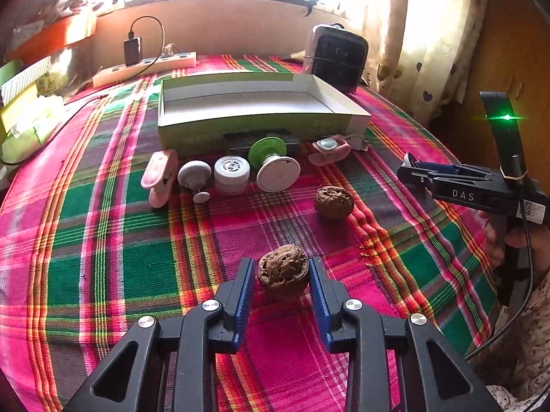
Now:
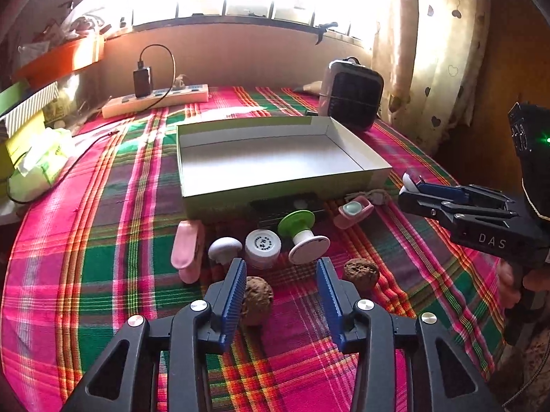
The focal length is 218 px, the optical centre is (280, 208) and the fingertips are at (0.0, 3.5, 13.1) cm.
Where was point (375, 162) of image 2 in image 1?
[354, 111]
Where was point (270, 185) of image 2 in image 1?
[242, 117]
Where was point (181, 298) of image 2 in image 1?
[148, 222]
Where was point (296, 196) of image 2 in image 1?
[269, 131]
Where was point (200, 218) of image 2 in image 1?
[174, 148]
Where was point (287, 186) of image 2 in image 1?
[260, 119]
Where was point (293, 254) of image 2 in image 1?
[261, 175]
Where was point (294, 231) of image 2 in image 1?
[264, 157]
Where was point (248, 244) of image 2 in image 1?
[217, 167]
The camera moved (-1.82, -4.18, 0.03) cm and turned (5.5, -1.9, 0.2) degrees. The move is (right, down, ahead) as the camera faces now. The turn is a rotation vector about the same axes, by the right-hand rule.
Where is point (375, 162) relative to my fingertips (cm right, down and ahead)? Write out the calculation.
Match in image 1: (354, 111)
Lens distortion: too large to triangulate
Estimated depth: about 26.9 cm
Right of the camera: about 12.8 cm
Down from the camera: about -6.2 cm
Offset = (right, down, depth) - fingertips = (12.8, -6.2, 26.9) - (0.0, 3.5, 13.1) = (12.8, -9.7, 13.8) cm
Between the fingers? no
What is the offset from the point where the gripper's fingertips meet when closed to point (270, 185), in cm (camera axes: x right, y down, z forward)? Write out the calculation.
Match in image 1: (242, 117)
Lens distortion: too large to triangulate
Estimated depth: about 18.3 cm
Right of the camera = (x - centre x) * depth / focal length = (270 - 280) * 18.3 / 218 = -0.8 cm
Down from the camera = (y - centre y) * depth / focal length = (185 - 208) * 18.3 / 218 = -1.9 cm
Offset = (right, down, depth) - fingertips = (-0.8, -1.9, 18.3) - (0.0, 3.5, 13.1) = (-0.8, -5.4, 5.2) cm
Between the fingers? no
